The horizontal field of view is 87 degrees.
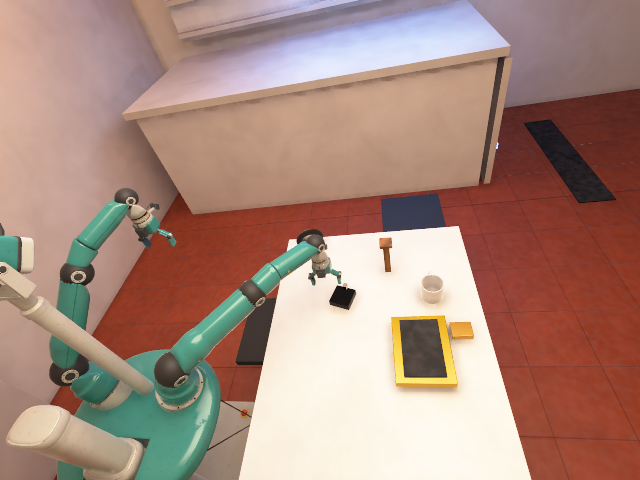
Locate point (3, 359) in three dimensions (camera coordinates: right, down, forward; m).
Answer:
(-1.923, 0.726, 2.065)

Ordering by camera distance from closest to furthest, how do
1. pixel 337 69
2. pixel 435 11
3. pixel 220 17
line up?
1. pixel 337 69
2. pixel 435 11
3. pixel 220 17

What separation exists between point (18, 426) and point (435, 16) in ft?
11.867

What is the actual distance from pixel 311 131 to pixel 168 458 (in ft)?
7.746

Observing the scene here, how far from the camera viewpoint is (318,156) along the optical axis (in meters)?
2.937

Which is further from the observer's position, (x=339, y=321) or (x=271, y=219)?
(x=271, y=219)

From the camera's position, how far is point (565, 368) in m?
1.839

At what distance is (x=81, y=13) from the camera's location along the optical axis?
2.812 meters

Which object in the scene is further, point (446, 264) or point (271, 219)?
point (271, 219)

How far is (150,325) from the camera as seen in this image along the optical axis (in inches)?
103.35

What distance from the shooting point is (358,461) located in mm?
1050

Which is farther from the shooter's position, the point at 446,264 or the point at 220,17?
the point at 220,17

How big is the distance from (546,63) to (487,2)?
91.6 cm

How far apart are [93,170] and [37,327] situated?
1.277 meters

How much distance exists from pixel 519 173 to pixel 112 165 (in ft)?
11.829

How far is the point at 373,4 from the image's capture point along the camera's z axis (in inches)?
127.77

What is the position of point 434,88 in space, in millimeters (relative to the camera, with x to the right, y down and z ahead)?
(826, -1093, 2451)

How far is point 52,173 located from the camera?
2460mm

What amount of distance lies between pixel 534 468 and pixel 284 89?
8.750 feet

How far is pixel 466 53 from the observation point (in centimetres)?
222.9

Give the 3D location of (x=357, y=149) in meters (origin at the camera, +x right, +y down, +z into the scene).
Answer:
(0.315, -0.760, 2.856)

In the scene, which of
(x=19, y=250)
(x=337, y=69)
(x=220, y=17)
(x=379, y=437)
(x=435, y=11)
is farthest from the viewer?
(x=220, y=17)

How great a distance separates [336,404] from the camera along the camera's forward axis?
1181mm
